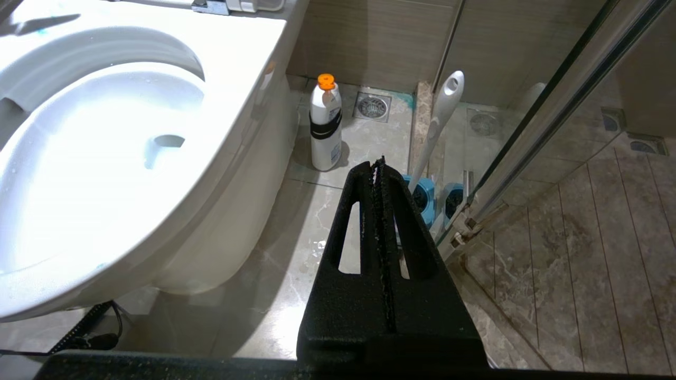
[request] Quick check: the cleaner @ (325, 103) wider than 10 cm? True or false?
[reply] false
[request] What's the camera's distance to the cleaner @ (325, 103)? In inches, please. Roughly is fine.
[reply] 26
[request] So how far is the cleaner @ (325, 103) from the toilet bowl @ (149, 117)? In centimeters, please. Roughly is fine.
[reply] 32
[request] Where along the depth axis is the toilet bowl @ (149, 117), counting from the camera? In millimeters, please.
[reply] 602
